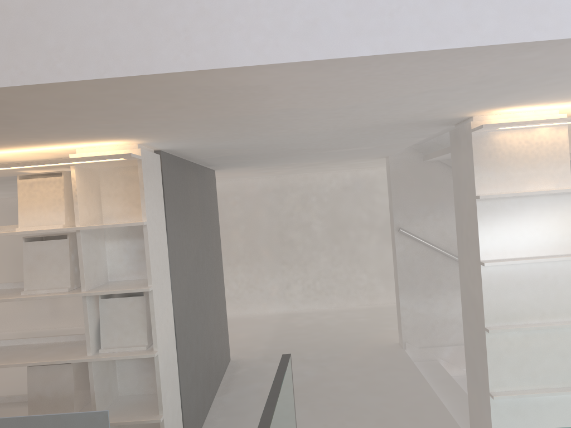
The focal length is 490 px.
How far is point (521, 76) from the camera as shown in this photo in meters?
1.64

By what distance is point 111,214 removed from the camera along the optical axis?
2795 millimetres

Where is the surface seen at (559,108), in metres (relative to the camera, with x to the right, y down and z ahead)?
(1.34, -0.52, 2.42)

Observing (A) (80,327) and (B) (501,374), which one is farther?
(A) (80,327)

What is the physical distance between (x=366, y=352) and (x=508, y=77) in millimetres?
3501

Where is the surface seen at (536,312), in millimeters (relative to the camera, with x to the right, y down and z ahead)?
(1246, 488, 2454)

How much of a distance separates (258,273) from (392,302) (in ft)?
6.03

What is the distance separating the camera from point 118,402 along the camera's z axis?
272cm

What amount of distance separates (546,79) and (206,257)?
9.25 ft

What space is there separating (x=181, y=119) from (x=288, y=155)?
1.88 metres

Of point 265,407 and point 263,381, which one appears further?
point 263,381

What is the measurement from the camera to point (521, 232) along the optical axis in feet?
8.03

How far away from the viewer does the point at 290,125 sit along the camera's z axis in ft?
7.49

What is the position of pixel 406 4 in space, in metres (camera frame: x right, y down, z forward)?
(0.30, -0.53, 1.24)

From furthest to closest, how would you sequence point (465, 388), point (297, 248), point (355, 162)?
point (297, 248), point (355, 162), point (465, 388)

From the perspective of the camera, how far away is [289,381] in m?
1.31

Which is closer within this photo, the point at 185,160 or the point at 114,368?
the point at 114,368

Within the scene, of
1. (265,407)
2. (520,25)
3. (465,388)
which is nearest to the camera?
(265,407)

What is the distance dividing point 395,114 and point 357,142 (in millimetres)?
1022

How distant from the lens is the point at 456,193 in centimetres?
273

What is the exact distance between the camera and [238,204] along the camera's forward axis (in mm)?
6629

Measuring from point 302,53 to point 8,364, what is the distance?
2203 millimetres

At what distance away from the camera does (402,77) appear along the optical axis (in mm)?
1518
